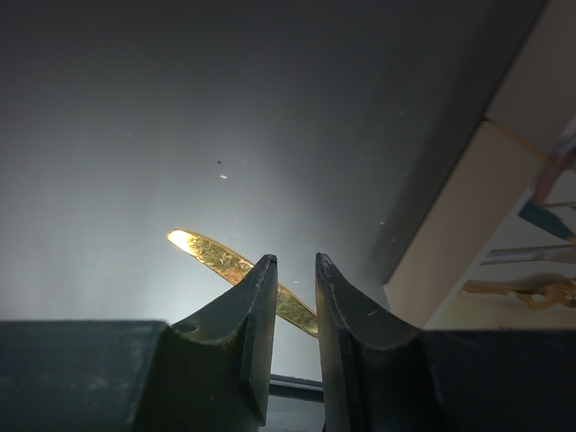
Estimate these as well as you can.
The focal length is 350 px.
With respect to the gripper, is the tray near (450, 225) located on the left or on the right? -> Right.
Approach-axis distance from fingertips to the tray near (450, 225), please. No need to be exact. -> 7 centimetres.
